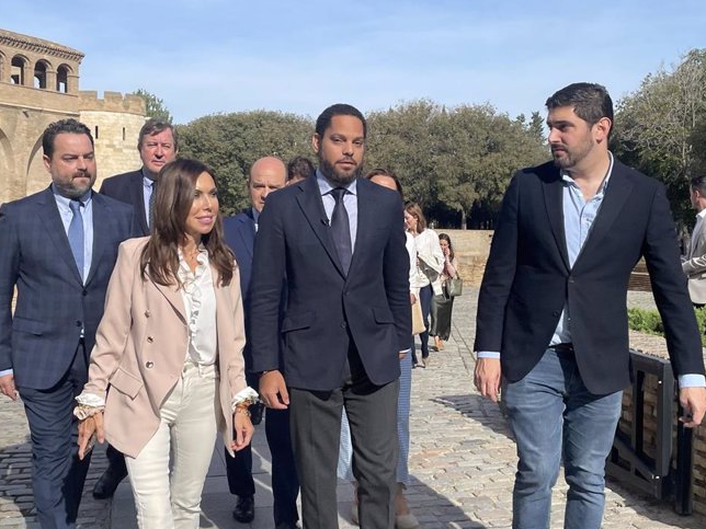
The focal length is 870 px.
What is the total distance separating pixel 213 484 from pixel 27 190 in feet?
182

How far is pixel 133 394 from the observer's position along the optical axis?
3538 millimetres

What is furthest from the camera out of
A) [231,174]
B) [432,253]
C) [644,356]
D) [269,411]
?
[231,174]

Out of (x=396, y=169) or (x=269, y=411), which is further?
(x=396, y=169)

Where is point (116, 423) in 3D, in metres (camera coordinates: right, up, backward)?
(-0.96, -0.64, -3.54)

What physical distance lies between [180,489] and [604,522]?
2.69 meters

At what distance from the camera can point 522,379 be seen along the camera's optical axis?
146 inches

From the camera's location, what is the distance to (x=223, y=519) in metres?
5.18

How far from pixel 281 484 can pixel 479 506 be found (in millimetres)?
1473

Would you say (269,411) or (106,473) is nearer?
(269,411)

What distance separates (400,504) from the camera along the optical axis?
497 centimetres

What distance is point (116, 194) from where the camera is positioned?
563 cm

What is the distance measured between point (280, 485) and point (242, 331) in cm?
122

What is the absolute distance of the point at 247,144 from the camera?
62.7 metres

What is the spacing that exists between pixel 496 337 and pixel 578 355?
37 cm

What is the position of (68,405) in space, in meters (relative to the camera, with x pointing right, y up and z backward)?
(-1.42, -0.70, -4.34)

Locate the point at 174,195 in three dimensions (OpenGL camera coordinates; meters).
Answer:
(-0.74, 0.29, -3.63)

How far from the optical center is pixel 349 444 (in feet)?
15.2

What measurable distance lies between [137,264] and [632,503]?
3.56 metres

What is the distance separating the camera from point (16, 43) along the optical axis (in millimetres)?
58884

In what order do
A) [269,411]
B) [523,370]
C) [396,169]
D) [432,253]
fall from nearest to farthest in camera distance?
1. [523,370]
2. [269,411]
3. [432,253]
4. [396,169]

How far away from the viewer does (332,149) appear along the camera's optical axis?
3.88 m

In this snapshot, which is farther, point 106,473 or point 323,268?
point 106,473
